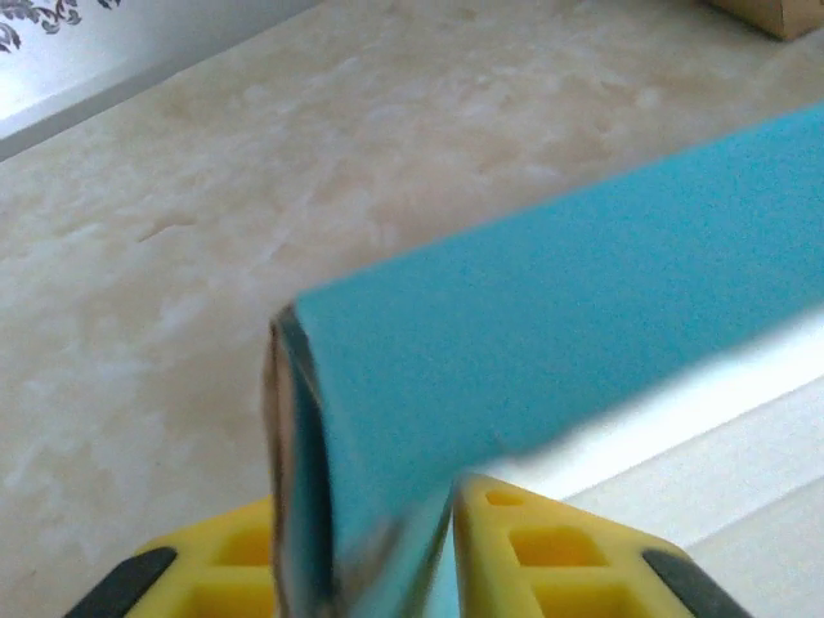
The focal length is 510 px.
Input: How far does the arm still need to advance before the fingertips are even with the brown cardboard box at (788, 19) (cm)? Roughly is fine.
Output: The brown cardboard box at (788, 19): 24 centimetres.
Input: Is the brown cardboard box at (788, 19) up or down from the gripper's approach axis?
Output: Move the gripper up.
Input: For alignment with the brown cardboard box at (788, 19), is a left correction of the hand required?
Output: No.
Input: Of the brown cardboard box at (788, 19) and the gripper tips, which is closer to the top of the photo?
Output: The brown cardboard box at (788, 19) is nearer the top of the photo than the gripper tips.
